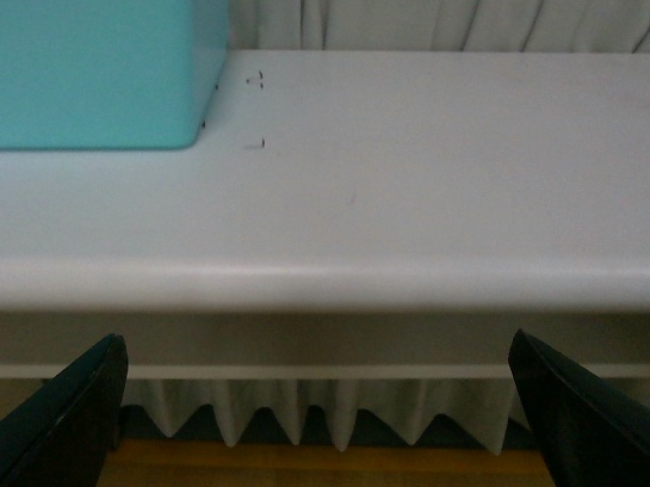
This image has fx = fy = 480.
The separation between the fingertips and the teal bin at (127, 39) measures 25.6 cm.
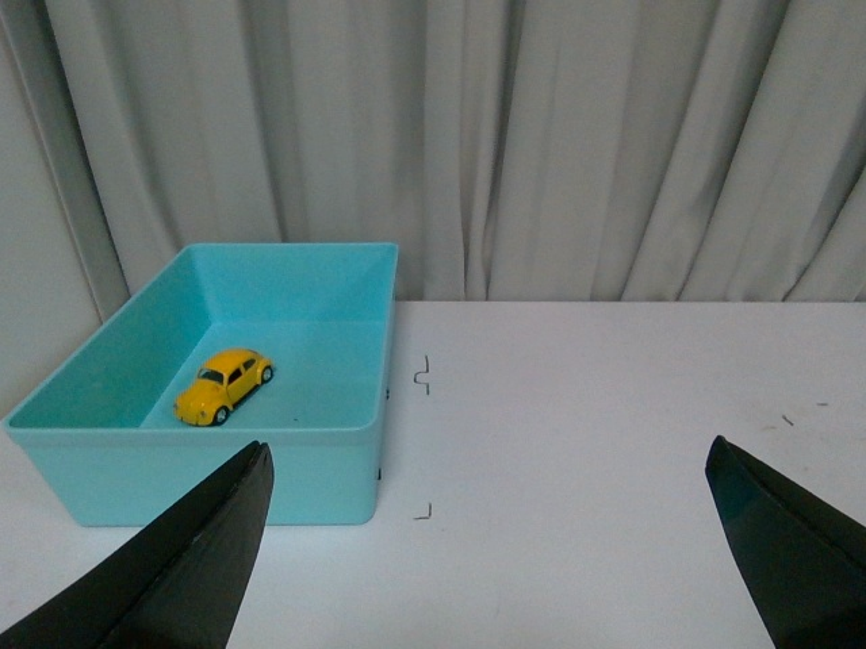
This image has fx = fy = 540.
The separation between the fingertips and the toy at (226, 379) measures 42.8 cm.
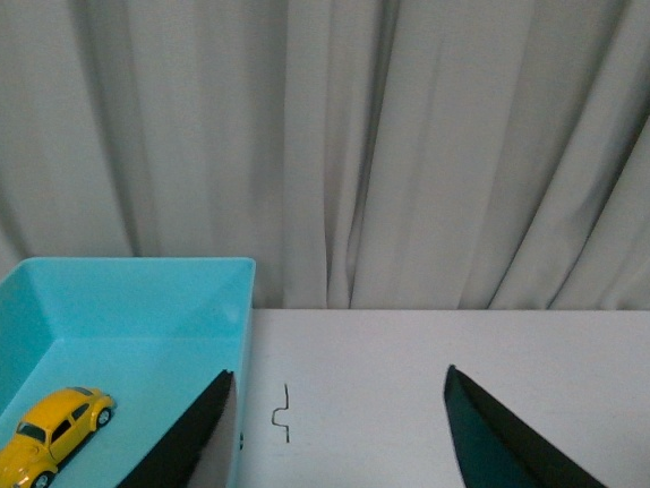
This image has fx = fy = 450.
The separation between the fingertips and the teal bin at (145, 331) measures 43.9 cm.
